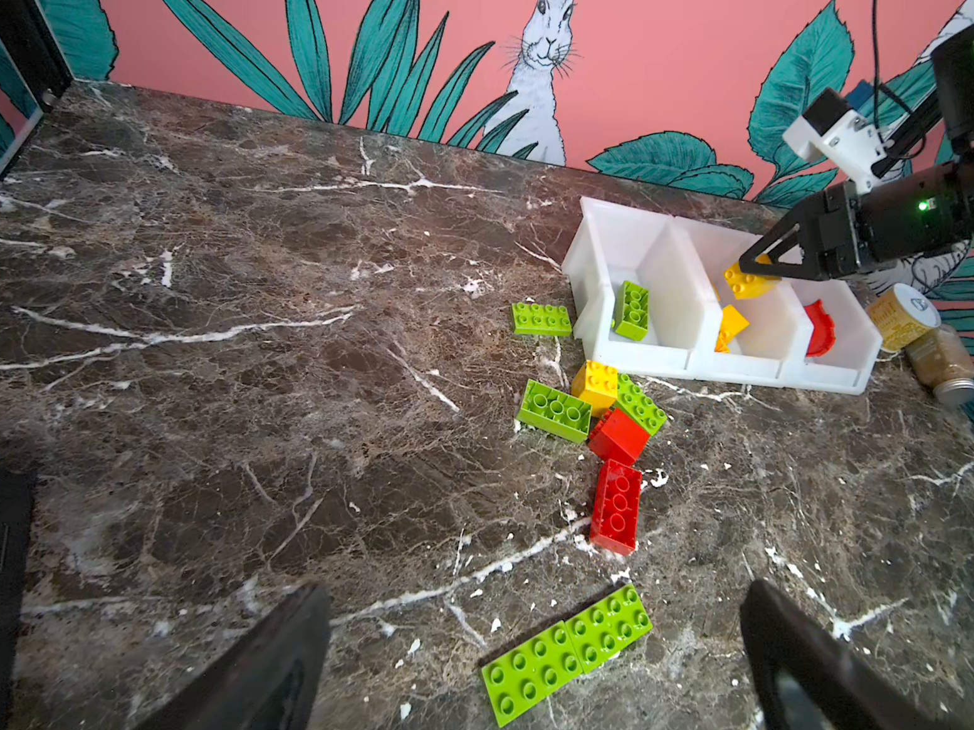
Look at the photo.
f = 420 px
1. Nudge the yellow brick at pixel (748, 281) a little leftward in the picture: are the small yellow cube at pixel (595, 384) and the yellow brick at pixel (748, 281) then closer together or further apart?
Closer together.
2. In a mirror-image copy of the picture, is the yellow brick at pixel (748, 281) farther right than the small yellow cube at pixel (595, 384)?
No.
3. If you rotated this photo by 180 degrees, would the short green brick at pixel (541, 318) be the lower of the two, compared with the long green brick at pixel (566, 650)?
Yes.
4. Sweeping upward from the bottom border of the picture, would the studded green brick at pixel (640, 403) be reached before the yellow brick at pixel (748, 281)?
Yes.
